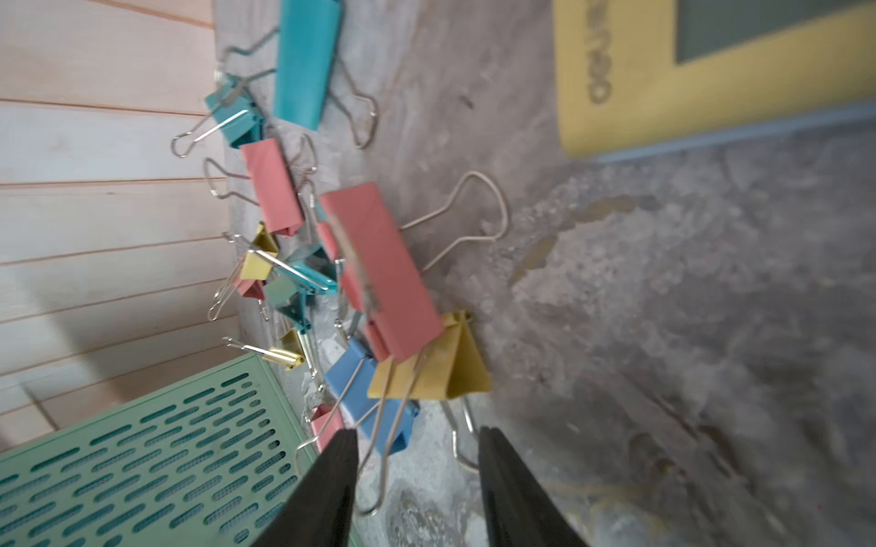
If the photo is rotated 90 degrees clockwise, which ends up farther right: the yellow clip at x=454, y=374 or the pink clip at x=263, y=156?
the pink clip

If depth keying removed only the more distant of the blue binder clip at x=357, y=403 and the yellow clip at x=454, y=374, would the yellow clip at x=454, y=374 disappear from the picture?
no

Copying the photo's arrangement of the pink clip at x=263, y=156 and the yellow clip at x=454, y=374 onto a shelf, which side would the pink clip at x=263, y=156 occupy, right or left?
left

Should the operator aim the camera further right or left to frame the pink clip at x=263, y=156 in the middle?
left

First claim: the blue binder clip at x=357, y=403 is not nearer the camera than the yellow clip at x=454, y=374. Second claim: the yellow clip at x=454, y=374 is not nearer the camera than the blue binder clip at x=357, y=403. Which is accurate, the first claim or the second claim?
the first claim

